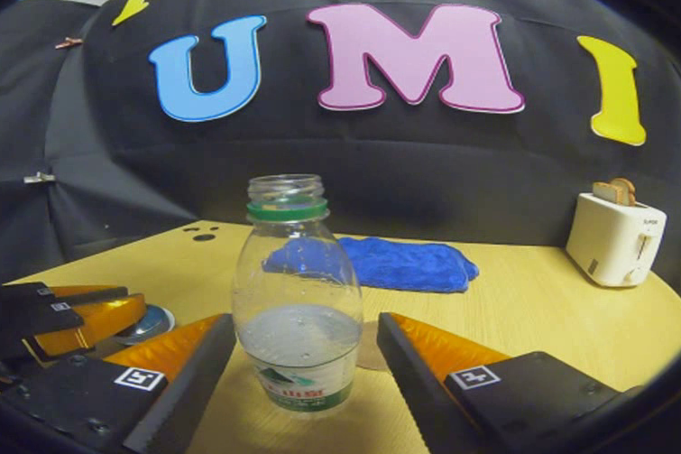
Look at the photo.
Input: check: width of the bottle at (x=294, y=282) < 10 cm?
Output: yes
